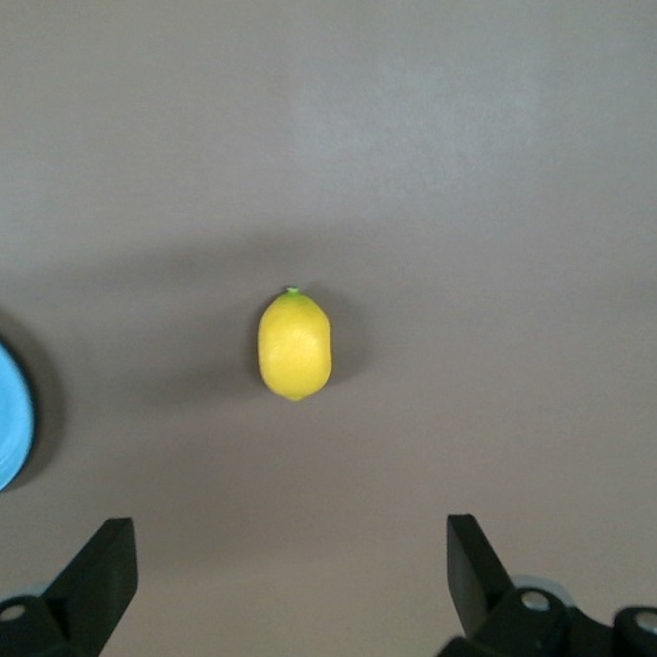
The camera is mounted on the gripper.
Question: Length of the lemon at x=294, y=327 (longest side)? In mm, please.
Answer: 92 millimetres.

